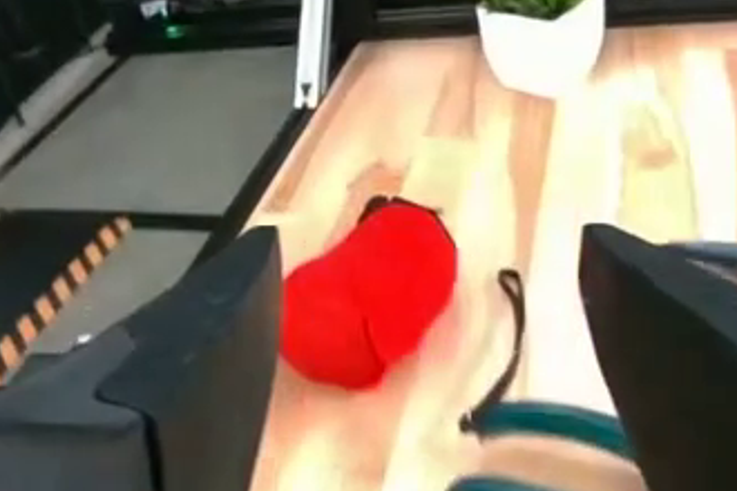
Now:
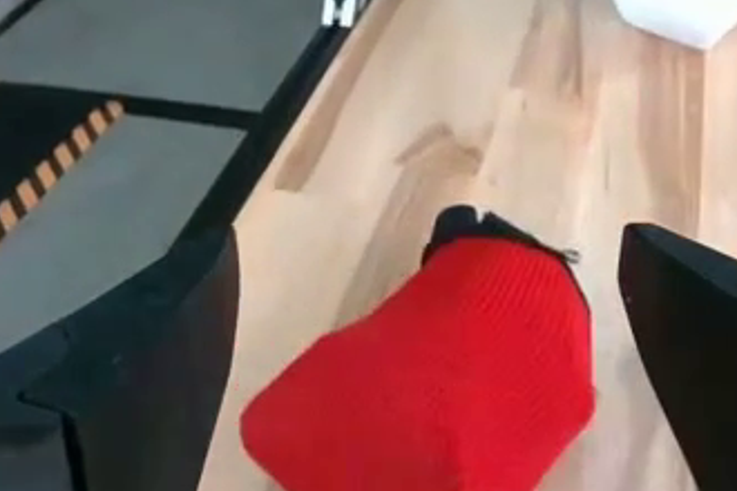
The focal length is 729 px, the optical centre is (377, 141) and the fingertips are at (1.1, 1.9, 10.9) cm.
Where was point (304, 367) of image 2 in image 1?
[290, 283]
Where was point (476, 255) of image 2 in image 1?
[387, 216]
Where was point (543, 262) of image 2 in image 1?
[424, 216]
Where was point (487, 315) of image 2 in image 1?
[390, 244]
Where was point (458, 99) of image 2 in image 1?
[390, 145]
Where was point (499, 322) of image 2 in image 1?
[396, 247]
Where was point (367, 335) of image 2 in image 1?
[326, 265]
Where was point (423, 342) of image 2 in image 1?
[354, 261]
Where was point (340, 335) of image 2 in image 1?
[309, 268]
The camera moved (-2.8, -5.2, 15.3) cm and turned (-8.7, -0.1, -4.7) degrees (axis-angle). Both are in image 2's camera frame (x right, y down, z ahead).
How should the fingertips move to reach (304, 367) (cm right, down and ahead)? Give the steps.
In image 1: (290, 283)
Lens distortion: small
With the camera's turn undone = (290, 283) rotated by (8.7, 0.1, 4.7) degrees = (286, 163)
Disparity in y = 163 - 367 = -204 px
Pixels from centre = 163 - 141 = 22 px
Depth = (focal length * move down - pixels from centre * move ahead) / disparity = (729 * (-5.2) - 22 * 15.3) / (-204) = (-3790.8 - 336.6) / (-204) = -4127.4 / (-204) = 20.2 cm
Right of the camera = (x - centre x) * depth / focal length = (304 - 377) * 20.2 / 729 = -2.0 cm
Down from the camera = (y - centre y) * depth / focal length = (367 - 141) * 20.2 / 729 = 6.3 cm
Offset = (right, down, depth) - fingertips = (-2.0, 6.3, 20.2) - (1.1, 1.9, 10.9) = (-3.1, 4.4, 9.3) cm
Between the fingers? no
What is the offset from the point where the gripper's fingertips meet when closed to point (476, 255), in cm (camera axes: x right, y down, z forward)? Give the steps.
In image 1: (387, 216)
Lens distortion: small
With the camera's turn undone = (387, 216) rotated by (8.7, 0.1, 4.7) degrees = (387, 106)
Disparity in y = 106 - 255 = -149 px
Pixels from centre = 106 - 141 = -35 px
Depth = (focal length * move down - pixels from centre * move ahead) / disparity = (729 * (-5.2) - (-35) * 15.3) / (-149) = (-3790.8 - (-535.5)) / (-149) = -3255.3 / (-149) = 21.8 cm
Right of the camera = (x - centre x) * depth / focal length = (476 - 377) * 21.8 / 729 = 3.0 cm
Down from the camera = (y - centre y) * depth / focal length = (255 - 141) * 21.8 / 729 = 3.4 cm
Offset = (right, down, depth) - fingertips = (3.0, 3.4, 21.8) - (1.1, 1.9, 10.9) = (1.9, 1.5, 10.9) cm
Between the fingers? no
